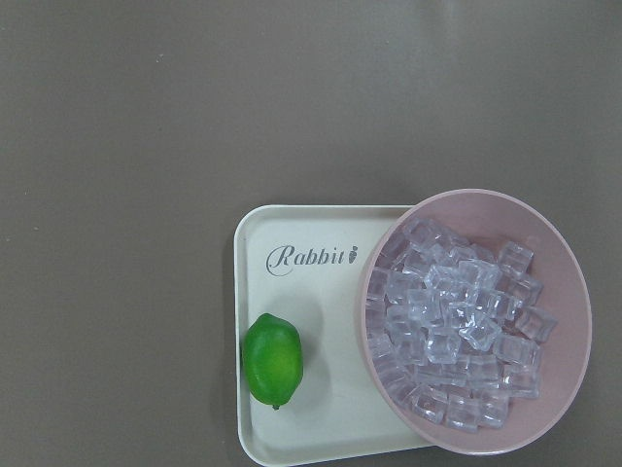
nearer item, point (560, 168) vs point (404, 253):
point (404, 253)
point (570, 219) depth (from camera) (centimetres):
49.5
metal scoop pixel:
can't see any metal scoop
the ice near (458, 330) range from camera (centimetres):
37.1
